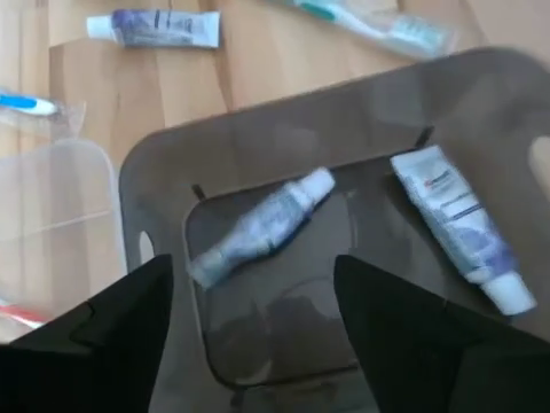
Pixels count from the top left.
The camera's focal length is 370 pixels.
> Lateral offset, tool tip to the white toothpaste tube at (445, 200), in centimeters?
Roughly 11.0 cm to the right for the white toothpaste tube at (445, 200).
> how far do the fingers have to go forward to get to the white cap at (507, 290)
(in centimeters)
Still 5.9 cm.
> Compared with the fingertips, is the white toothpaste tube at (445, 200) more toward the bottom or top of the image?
The white toothpaste tube at (445, 200) is closer to the top edge than the fingertips.
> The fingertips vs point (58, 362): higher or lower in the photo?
In the photo, the fingertips appear higher than point (58, 362).
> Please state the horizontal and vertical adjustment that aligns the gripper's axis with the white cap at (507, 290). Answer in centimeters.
To center the white cap at (507, 290) on the tool axis, the gripper moves 12.8 cm to the right and 4.3 cm down.
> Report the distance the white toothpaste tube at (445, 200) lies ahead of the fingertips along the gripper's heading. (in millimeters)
About 95 mm.
